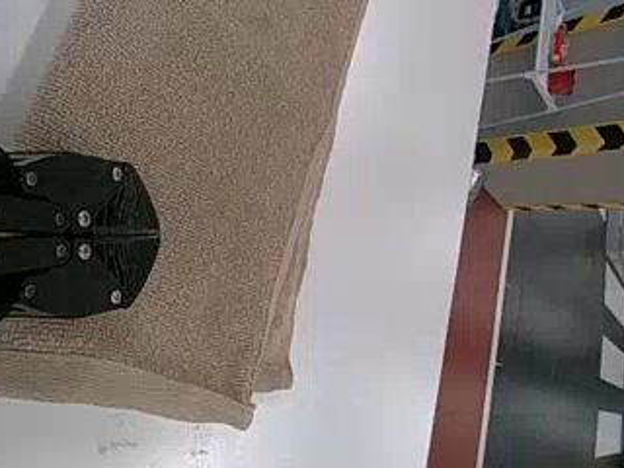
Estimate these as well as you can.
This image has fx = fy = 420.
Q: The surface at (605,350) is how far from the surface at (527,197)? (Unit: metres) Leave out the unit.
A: 4.59
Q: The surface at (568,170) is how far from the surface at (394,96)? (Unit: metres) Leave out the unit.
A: 2.22
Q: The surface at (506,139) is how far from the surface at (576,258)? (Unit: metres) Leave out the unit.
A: 3.11
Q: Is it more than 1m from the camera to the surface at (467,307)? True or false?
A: True
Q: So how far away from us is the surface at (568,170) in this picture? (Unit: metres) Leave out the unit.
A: 2.19
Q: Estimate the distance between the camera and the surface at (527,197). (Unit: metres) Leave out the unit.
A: 2.62
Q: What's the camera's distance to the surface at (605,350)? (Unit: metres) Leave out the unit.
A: 5.87
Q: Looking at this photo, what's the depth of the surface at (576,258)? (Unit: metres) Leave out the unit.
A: 4.58
